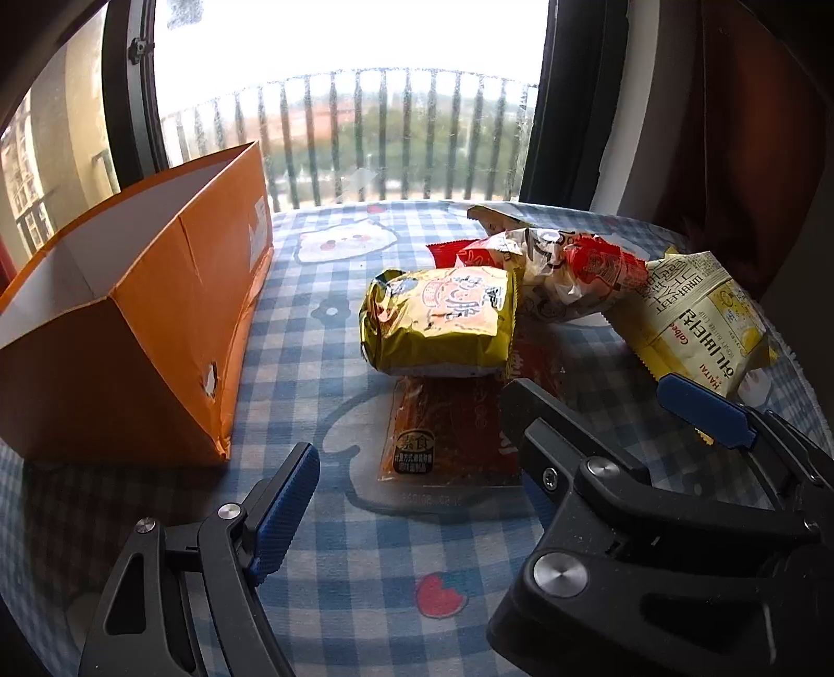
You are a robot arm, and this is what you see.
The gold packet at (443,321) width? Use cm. Roughly 7.6 centimetres.
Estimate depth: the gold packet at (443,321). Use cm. About 15.0 centimetres.
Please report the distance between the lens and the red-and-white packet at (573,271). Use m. Around 0.151 metres.
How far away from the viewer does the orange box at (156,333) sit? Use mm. About 86 millimetres.
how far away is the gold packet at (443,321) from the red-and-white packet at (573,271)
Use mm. Around 75 millimetres, point to point.
